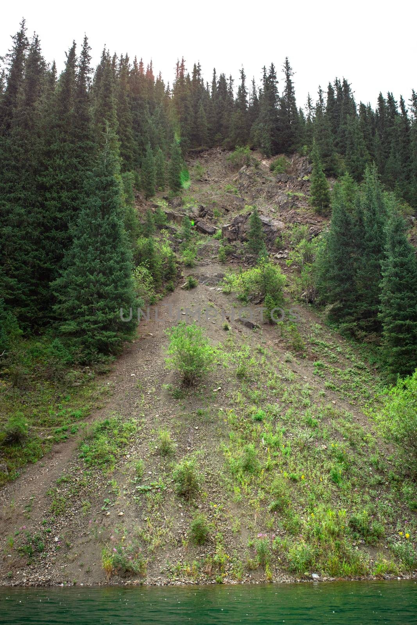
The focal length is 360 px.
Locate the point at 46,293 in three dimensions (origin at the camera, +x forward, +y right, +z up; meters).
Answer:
(24.47, -11.03, 1.29)

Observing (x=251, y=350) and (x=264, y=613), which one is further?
(x=251, y=350)

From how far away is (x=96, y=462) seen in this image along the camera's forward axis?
15516mm

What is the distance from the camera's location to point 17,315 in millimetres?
22984

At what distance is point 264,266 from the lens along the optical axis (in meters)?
33.1

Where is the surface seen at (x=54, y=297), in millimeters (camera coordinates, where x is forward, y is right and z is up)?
(24984, -10669, 1072)

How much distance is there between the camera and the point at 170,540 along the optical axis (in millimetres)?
12586

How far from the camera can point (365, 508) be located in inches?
566

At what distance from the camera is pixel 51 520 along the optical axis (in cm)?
1303

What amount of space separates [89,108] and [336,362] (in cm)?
2925

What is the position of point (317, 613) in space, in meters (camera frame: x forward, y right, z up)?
(8.30, 2.52, -6.94)

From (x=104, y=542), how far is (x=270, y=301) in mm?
23097

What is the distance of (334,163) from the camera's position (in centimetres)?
5028

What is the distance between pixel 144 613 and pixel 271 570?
5.38 meters

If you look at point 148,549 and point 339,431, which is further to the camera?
point 339,431

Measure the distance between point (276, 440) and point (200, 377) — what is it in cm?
617

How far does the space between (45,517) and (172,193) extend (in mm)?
45349

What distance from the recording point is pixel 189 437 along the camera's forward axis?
17.3 metres

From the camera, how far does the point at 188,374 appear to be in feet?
68.6

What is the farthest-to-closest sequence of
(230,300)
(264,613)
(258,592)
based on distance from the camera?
(230,300) > (258,592) > (264,613)

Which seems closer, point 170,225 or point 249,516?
point 249,516

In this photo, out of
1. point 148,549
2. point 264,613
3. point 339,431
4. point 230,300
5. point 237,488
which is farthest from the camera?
point 230,300

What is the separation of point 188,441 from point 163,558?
18.0 feet
